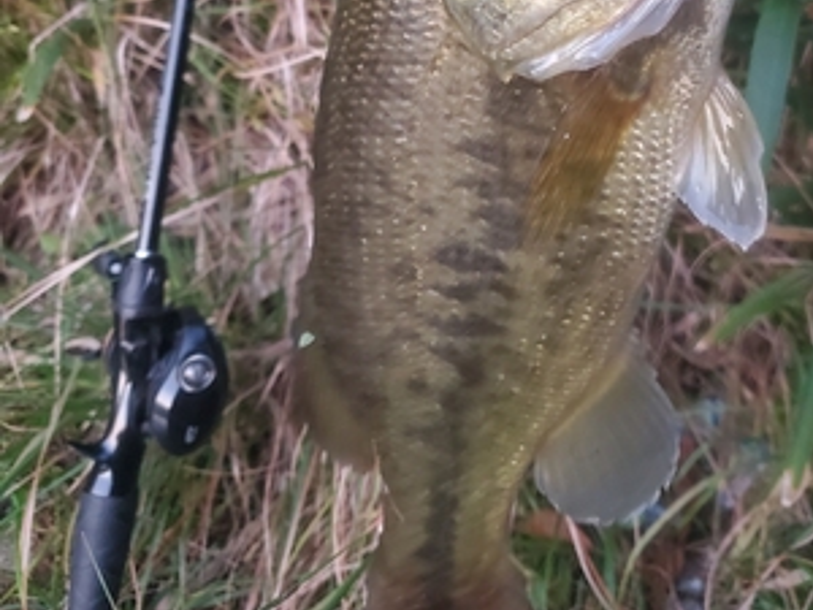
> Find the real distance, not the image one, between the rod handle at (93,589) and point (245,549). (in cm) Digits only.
17.9
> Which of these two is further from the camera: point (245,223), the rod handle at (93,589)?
point (245,223)
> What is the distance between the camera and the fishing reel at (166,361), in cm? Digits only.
72.7
